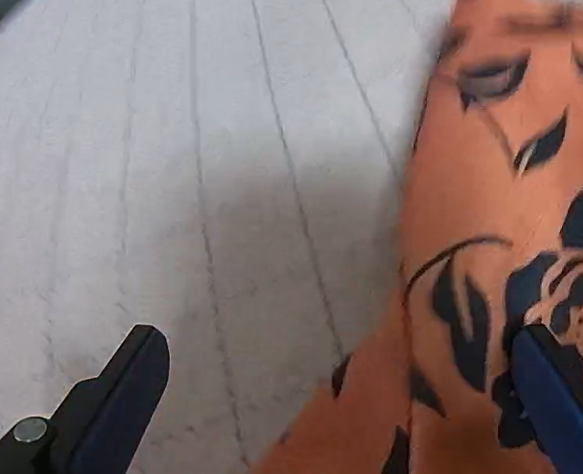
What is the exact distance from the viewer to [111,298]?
0.520ft

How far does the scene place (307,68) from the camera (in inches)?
7.46

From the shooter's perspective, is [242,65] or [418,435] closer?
[418,435]

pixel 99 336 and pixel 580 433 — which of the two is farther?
pixel 99 336

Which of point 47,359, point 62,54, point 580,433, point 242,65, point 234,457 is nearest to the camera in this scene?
point 580,433

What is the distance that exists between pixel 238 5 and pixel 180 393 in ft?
0.61

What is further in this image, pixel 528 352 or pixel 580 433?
pixel 528 352

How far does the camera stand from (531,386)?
90mm

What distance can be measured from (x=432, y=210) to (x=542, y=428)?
60mm

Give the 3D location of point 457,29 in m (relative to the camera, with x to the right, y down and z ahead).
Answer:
(0.054, -0.068, 0.141)

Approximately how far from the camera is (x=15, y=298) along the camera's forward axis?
16.9cm

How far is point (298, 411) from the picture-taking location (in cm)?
12.6

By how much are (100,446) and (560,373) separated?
8.9 centimetres

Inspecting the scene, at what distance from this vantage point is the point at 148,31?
23.6 centimetres

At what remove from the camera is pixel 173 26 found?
0.23 m

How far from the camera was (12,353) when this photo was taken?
6.16 inches

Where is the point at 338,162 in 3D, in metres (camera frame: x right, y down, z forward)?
(0.016, -0.025, 0.163)

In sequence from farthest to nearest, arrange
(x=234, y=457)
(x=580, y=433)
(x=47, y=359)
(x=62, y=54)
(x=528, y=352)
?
(x=62, y=54)
(x=47, y=359)
(x=234, y=457)
(x=528, y=352)
(x=580, y=433)

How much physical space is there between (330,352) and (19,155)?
0.18 m

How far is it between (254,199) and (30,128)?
5.74 inches

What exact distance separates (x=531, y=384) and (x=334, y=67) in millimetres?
143

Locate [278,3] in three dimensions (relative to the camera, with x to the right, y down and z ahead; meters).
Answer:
(-0.008, -0.114, 0.217)

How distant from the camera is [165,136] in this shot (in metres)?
0.19
